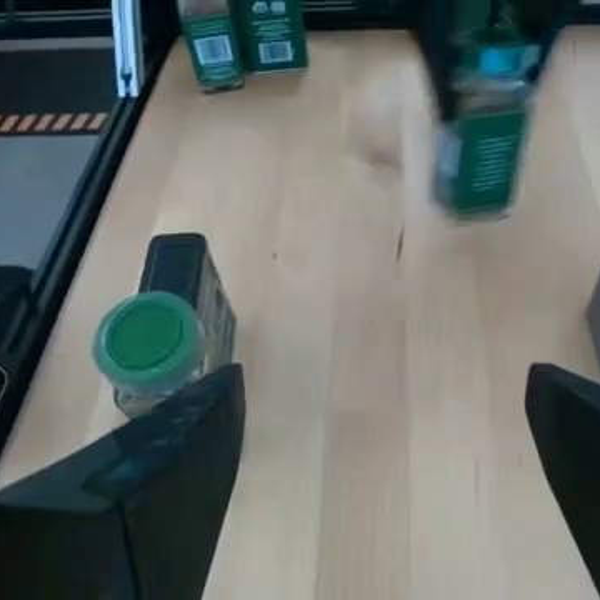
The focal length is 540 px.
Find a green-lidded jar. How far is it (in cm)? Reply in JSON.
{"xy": [150, 344], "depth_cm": 21.9}
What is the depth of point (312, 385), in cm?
32.3
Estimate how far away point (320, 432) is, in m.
0.31
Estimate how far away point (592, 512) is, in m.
0.09
